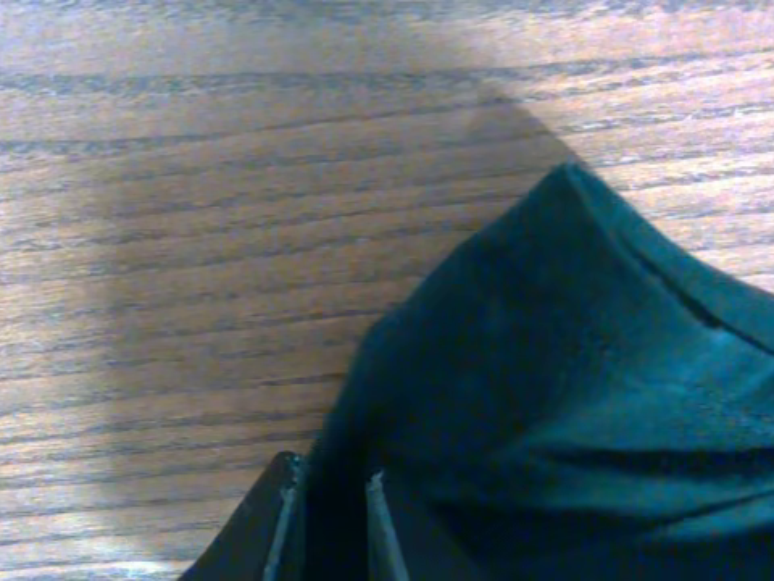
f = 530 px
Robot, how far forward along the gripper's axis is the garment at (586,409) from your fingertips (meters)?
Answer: 0.013 m
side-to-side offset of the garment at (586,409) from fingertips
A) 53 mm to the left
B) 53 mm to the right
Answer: B
